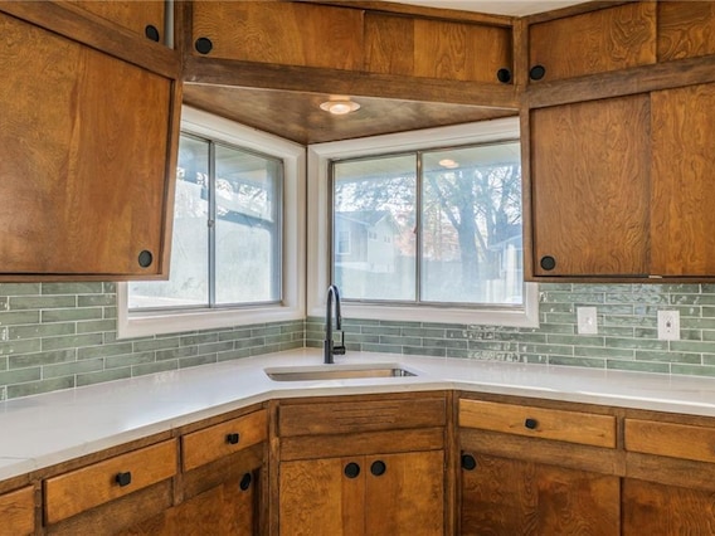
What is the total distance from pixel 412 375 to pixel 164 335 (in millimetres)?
1113

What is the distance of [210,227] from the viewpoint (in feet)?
8.54

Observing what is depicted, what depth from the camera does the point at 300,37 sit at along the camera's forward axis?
215cm

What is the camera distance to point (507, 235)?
2693 mm

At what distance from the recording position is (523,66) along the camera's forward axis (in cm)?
234

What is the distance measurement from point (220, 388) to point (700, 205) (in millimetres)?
1916

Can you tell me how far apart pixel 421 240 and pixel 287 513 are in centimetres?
153

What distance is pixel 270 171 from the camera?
9.89 feet

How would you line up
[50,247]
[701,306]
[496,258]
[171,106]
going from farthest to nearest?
[496,258]
[701,306]
[171,106]
[50,247]

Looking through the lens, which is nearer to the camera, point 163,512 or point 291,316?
point 163,512

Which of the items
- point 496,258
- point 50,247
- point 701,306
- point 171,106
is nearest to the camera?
point 50,247

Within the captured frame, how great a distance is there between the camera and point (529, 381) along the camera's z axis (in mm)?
2147

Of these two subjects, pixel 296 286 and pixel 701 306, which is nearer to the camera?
pixel 701 306

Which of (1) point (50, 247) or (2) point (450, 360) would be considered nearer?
(1) point (50, 247)

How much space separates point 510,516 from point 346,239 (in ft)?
5.44

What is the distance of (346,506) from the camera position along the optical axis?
205 centimetres

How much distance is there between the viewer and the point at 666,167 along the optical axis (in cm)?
206

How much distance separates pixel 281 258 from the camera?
309 centimetres

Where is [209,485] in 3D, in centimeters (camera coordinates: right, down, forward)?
(-49, 71, 173)

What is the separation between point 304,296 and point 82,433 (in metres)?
1.76

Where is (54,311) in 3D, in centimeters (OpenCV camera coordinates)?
(-109, 16, 188)

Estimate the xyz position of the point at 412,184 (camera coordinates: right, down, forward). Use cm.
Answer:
(30, -46, 293)

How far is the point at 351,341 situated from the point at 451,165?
1.10 m
